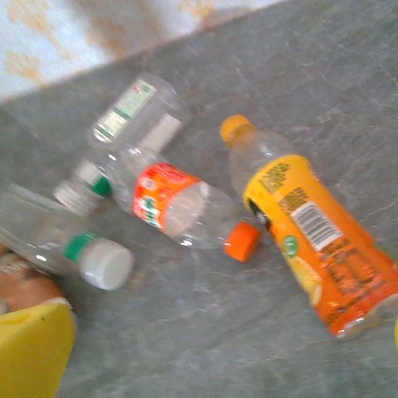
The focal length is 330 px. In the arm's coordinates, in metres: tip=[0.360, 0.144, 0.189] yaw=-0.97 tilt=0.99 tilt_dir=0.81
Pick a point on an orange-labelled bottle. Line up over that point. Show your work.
Orange-labelled bottle: pixel (319, 243)
Where the gripper would land: (304, 351)
Error right in the image ≈ 0.023 m
Error up in the image ≈ 0.060 m
Image right, in the arm's axes = (cos(yaw), sin(yaw)) = (cos(-0.97), sin(-0.97)) = (0.565, -0.825)
Image up, in the arm's axes = (-sin(yaw), cos(yaw)) = (0.825, 0.565)
Move = error right × image right + error up × image up = 0.023 × (0.565, -0.825) + 0.060 × (0.825, 0.565) = (0.062, 0.015) m
New position = tip + move = (0.360, 0.144) + (0.062, 0.015) = (0.422, 0.159) m
Distance to move = √(0.062² + 0.015²) = 0.064 m
Lined up to begin with (within 0.02 m)? 0.064 ≥ 0.02, so no
